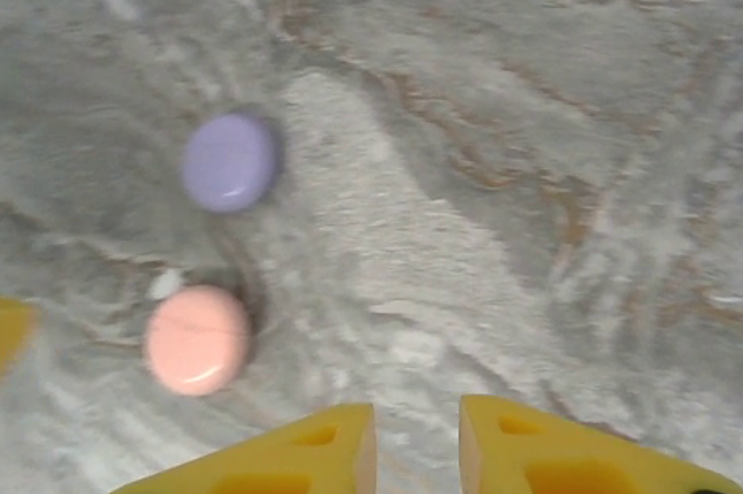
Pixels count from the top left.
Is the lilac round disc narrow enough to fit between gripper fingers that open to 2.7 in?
Yep.
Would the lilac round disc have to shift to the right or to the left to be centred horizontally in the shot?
right
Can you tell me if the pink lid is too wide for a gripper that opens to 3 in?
Nope.
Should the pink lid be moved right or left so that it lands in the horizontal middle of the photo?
right
